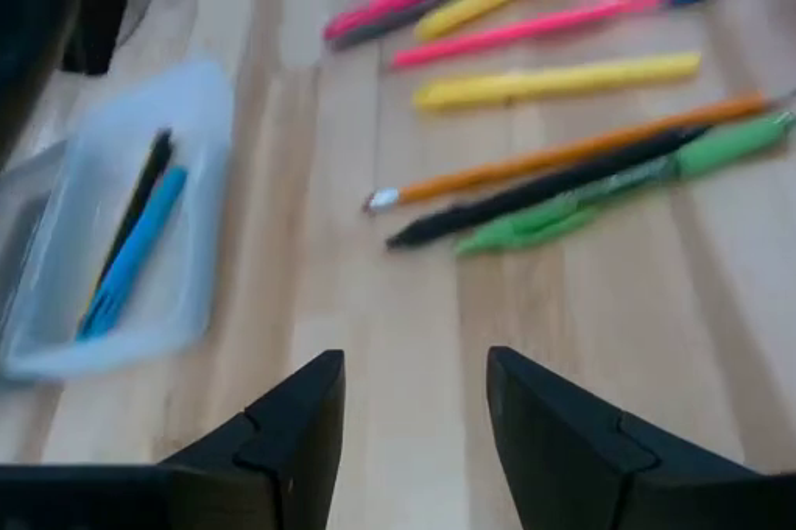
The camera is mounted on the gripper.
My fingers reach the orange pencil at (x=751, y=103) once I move 14.4 centimetres to the right, 5.6 centimetres up and 12.1 centimetres forward.
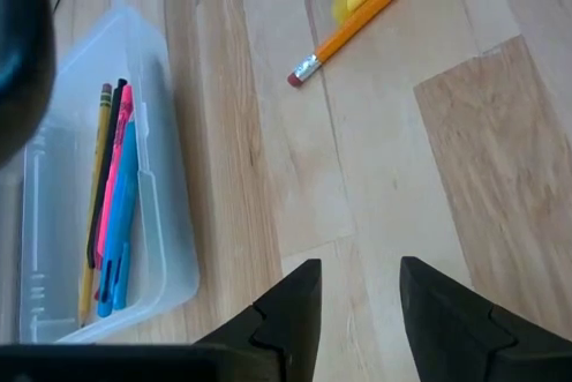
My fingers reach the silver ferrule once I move 2.1 centimetres to the left, 6.1 centimetres up and 11.5 centimetres forward.
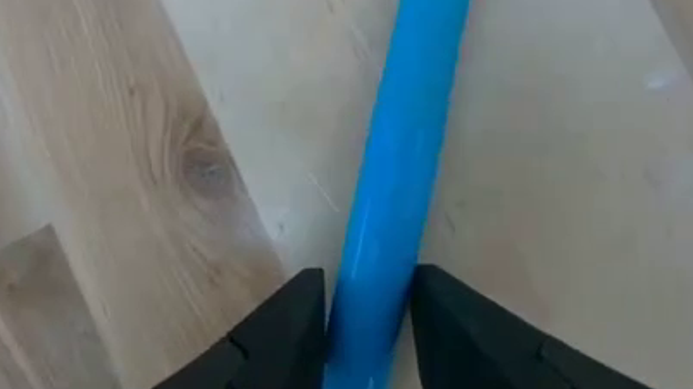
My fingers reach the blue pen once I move 0.2 centimetres to the right, 1.7 centimetres up and 0.3 centimetres back.
